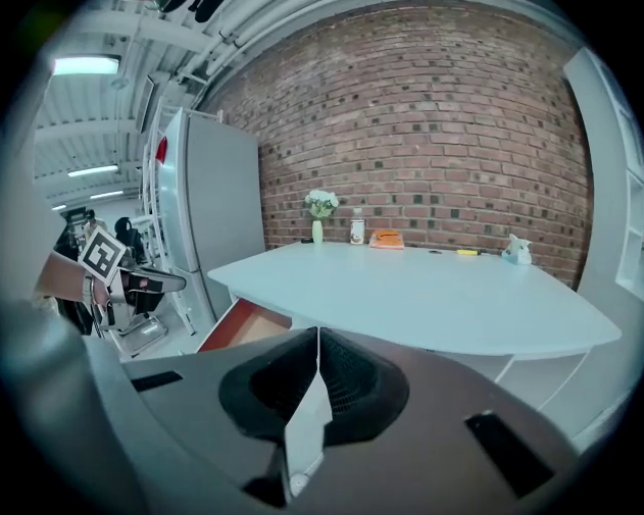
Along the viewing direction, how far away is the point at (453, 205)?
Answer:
The point at (453, 205) sits about 565 mm away.
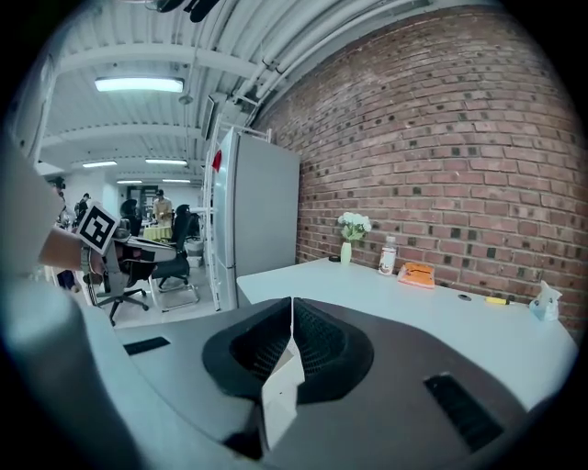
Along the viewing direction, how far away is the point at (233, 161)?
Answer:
The point at (233, 161) sits about 714 mm away.
